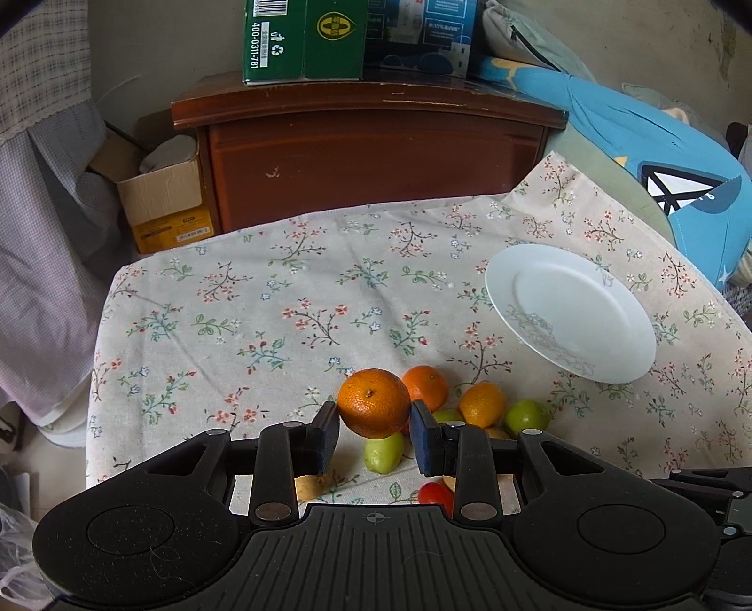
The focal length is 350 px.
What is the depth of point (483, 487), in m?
0.069
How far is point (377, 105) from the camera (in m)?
0.305
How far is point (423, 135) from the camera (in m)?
0.362
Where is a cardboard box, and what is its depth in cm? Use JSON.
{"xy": [291, 39], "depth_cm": 23.3}
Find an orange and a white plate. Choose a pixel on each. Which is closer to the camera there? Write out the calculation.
Orange: at (372, 399), depth ~ 14.1 cm
White plate: at (562, 304), depth ~ 33.0 cm
Depths: 14.1 < 33.0
Answer: orange
